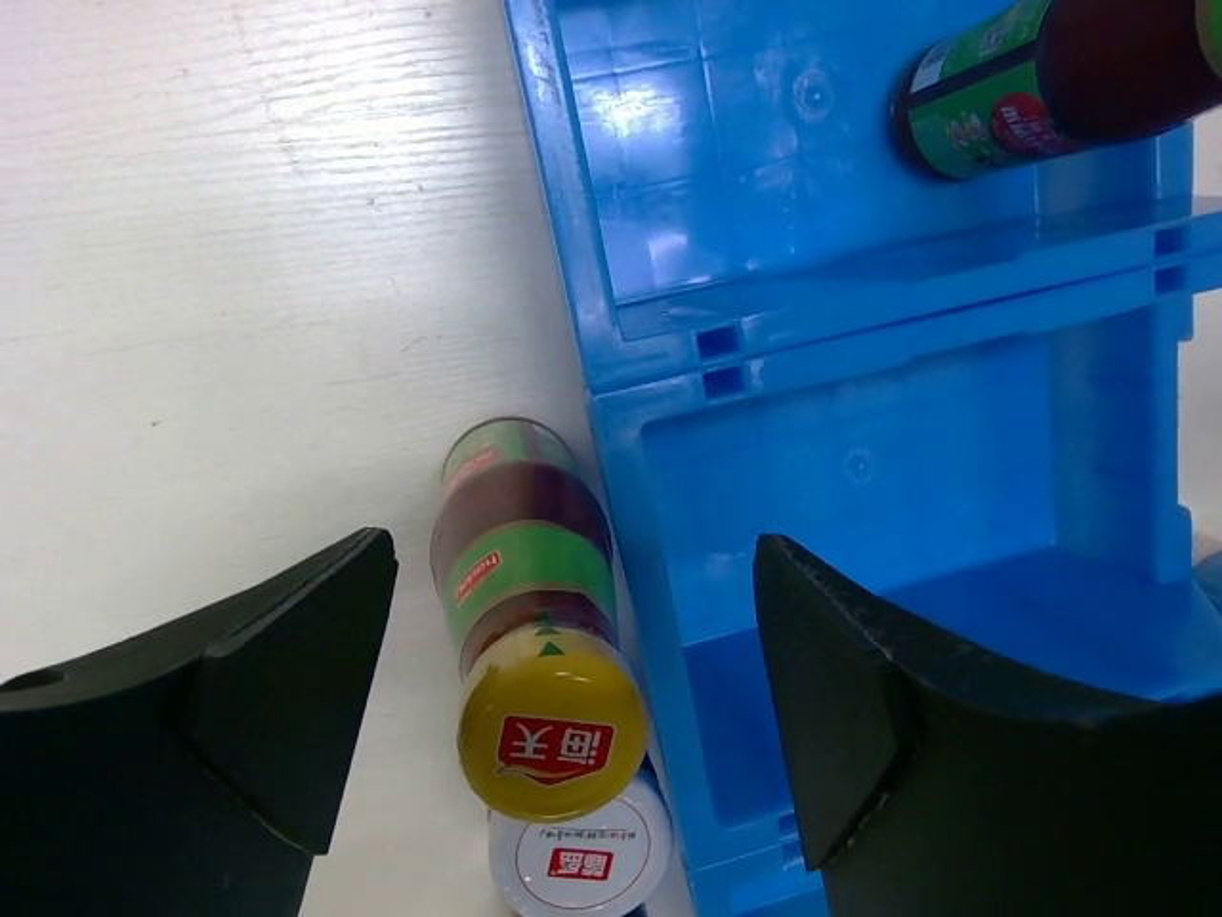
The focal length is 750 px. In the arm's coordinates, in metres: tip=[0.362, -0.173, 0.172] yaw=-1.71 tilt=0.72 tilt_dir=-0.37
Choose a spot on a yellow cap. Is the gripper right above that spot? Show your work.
Yellow cap: at (554, 726)
Where the gripper would land: (547, 508)
Gap right in the picture ≈ -0.008 m
Gap up in the picture ≈ -0.021 m
Picture right, in the arm's axes = (cos(yaw), sin(yaw)) = (cos(-1.71), sin(-1.71)) = (-0.139, -0.990)
Picture up, in the arm's axes = (-sin(yaw), cos(yaw)) = (0.990, -0.139)
Move = gap right · picture right + gap up · picture up = -0.008 · (-0.139, -0.990) + (-0.021) · (0.990, -0.139) = (-0.020, 0.011) m
New position = tip + move = (0.362, -0.173) + (-0.020, 0.011) = (0.342, -0.162) m
Length of the move = √((-0.020)² + 0.011²) = 0.023 m
Lined up (within 0.02 m)? 0.023 ≥ 0.02, so no
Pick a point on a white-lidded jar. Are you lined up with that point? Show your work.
White-lidded jar: at (600, 864)
Where the gripper would land: (547, 508)
Gap right in the picture ≈ 0.019 m
Gap up in the picture ≈ -0.130 m
Picture right, in the arm's axes = (cos(yaw), sin(yaw)) = (cos(-1.71), sin(-1.71)) = (-0.139, -0.990)
Picture up, in the arm's axes = (-sin(yaw), cos(yaw)) = (0.990, -0.139)
Move = gap right · picture right + gap up · picture up = 0.019 · (-0.139, -0.990) + (-0.130) · (0.990, -0.139) = (-0.131, -0.001) m
New position = tip + move = (0.362, -0.173) + (-0.131, -0.001) = (0.231, -0.174) m
Length of the move = √((-0.131)² + (-0.001)²) = 0.131 m
Lined up (within 0.02 m)? 0.131 ≥ 0.02, so no
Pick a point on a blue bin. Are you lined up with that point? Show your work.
Blue bin: at (804, 342)
Where the gripper would land: (547, 508)
Gap right in the picture ≈ 0.070 m
Gap up in the picture ≈ 0.039 m
Picture right, in the arm's axes = (cos(yaw), sin(yaw)) = (cos(-1.71), sin(-1.71)) = (-0.139, -0.990)
Picture up, in the arm's axes = (-sin(yaw), cos(yaw)) = (0.990, -0.139)
Move = gap right · picture right + gap up · picture up = 0.070 · (-0.139, -0.990) + 0.039 · (0.990, -0.139) = (0.029, -0.075) m
New position = tip + move = (0.362, -0.173) + (0.029, -0.075) = (0.391, -0.248) m
Length of the move = √(0.029² + (-0.075)²) = 0.080 m
Lined up (within 0.02 m)? 0.080 ≥ 0.02, so no
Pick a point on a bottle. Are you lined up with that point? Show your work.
Bottle: at (1054, 77)
Where the gripper would land: (547, 508)
Gap right in the picture ≈ 0.152 m
Gap up in the picture ≈ 0.115 m
Picture right, in the arm's axes = (cos(yaw), sin(yaw)) = (cos(-1.71), sin(-1.71)) = (-0.139, -0.990)
Picture up, in the arm's axes = (-sin(yaw), cos(yaw)) = (0.990, -0.139)
Move = gap right · picture right + gap up · picture up = 0.152 · (-0.139, -0.990) + 0.115 · (0.990, -0.139) = (0.093, -0.166) m
New position = tip + move = (0.362, -0.173) + (0.093, -0.166) = (0.455, -0.339) m
Length of the move = √(0.093² + (-0.166)²) = 0.190 m
Lined up (within 0.02 m)? 0.190 ≥ 0.02, so no
